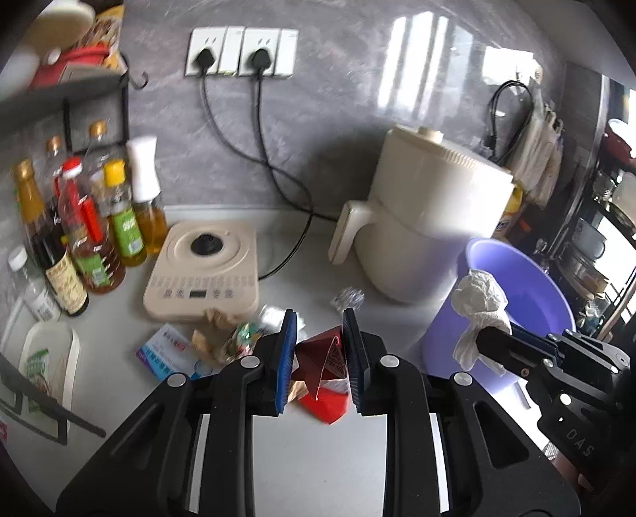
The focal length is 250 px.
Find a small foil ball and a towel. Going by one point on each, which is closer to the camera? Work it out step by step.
Small foil ball: at (348, 298), depth ≈ 33.1 cm
Towel: at (479, 306), depth ≈ 10.9 cm
Depths: 10.9 < 33.1
Answer: towel
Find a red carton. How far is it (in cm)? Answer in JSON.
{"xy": [326, 406], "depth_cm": 22.2}
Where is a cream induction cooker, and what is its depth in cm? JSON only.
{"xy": [205, 275], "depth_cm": 33.4}
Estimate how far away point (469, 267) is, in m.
0.213
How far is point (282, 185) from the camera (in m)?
0.451
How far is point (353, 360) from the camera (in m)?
0.084
